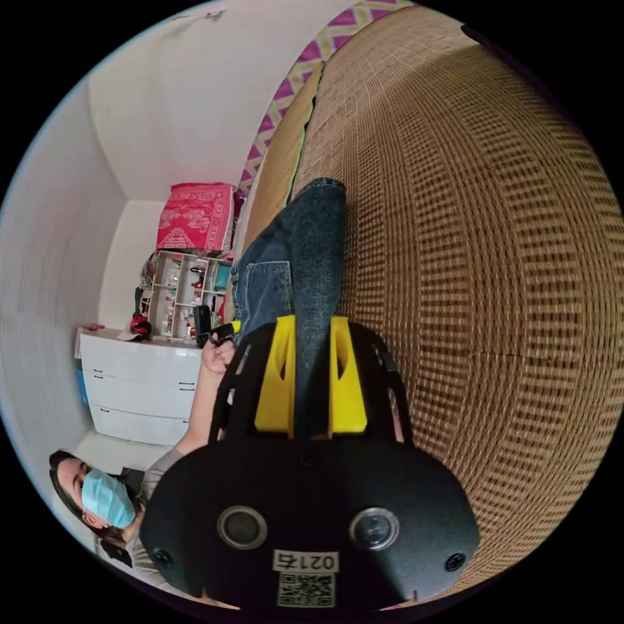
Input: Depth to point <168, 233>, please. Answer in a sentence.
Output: The camera is 2.23 metres from point <168, 233>.
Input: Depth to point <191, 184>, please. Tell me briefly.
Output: 2.15 metres from the camera.
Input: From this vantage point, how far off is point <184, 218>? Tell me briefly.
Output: 2.25 metres.
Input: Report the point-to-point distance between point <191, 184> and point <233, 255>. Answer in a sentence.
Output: It comes to 1.52 metres.
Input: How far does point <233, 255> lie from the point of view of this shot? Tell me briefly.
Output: Maybe 2.67 metres.
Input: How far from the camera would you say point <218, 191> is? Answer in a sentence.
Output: I'd say 2.30 metres.
